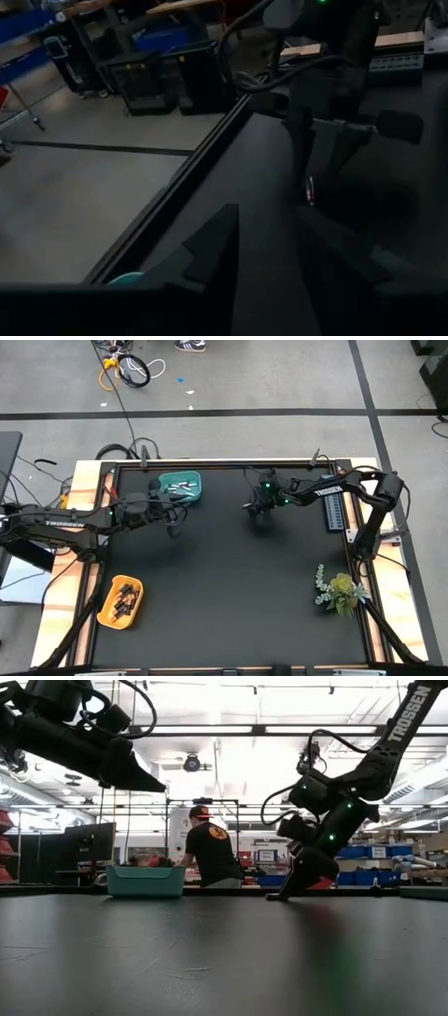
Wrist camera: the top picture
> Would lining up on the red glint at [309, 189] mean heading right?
yes
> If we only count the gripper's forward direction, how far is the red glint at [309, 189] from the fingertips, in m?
0.25 meters
